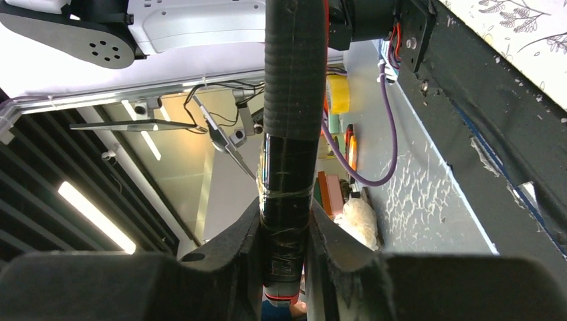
**Question:** quick q: point (197, 219) under 20 ft from the cam?
**Answer:** Yep.

**Question:** quick q: point (141, 141) under 15 ft from the cam?
**Answer:** Yep.

**Question:** quick q: point (26, 244) under 6 ft from the cam?
**Answer:** Nope.

**Question:** quick q: point (150, 176) under 6 ft from the cam?
**Answer:** Nope.

**Question:** quick q: point (189, 117) under 2 ft from the cam?
**Answer:** Nope.

